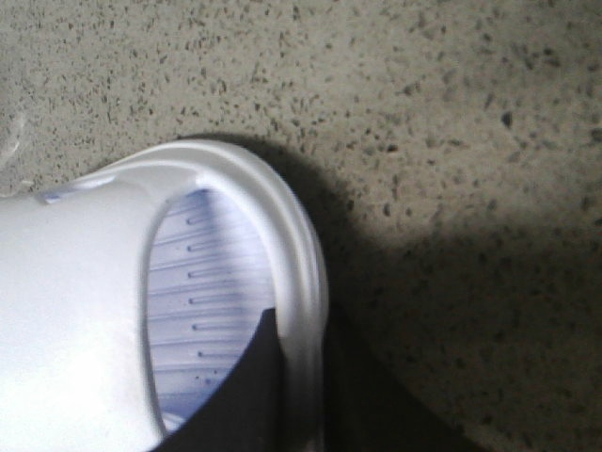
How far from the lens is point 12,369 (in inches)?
6.39

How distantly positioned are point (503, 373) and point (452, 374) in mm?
11

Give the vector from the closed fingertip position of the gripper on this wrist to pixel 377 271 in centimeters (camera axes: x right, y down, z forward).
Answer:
(1.8, -1.8, 0.1)

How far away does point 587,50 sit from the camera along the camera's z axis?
0.088 m

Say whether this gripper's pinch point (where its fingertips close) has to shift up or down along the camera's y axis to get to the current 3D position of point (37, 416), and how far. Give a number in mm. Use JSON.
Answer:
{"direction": "down", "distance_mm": 35}

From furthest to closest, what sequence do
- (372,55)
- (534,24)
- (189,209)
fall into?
(189,209), (372,55), (534,24)

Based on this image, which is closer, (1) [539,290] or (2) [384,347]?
(1) [539,290]

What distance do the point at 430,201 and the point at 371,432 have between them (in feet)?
0.193

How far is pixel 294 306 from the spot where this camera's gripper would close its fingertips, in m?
0.019

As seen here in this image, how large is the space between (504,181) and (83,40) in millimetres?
175

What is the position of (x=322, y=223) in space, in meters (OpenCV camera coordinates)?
(0.005, 0.002, 0.127)

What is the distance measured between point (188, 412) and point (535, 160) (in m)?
0.126

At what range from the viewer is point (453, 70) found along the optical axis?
0.103 metres

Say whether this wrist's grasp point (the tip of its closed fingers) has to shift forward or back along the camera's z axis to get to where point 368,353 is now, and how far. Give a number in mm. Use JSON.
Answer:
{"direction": "back", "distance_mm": 28}

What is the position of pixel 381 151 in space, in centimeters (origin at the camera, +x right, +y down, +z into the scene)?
(1.9, -1.6, 11.5)

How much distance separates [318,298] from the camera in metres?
0.105

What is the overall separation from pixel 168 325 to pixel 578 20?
140 millimetres

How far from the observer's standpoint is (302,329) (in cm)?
9.9

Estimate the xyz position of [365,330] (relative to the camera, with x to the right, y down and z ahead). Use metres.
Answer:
(0.016, 0.030, 0.121)

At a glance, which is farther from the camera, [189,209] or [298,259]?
[189,209]

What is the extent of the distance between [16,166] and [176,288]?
14.3 cm

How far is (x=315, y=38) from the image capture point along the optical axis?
124 millimetres

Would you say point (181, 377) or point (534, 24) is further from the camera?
point (181, 377)

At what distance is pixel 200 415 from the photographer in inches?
2.85

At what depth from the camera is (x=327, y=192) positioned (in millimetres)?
125

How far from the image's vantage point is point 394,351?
117 millimetres

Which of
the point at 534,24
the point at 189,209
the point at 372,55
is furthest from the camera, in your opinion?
the point at 189,209
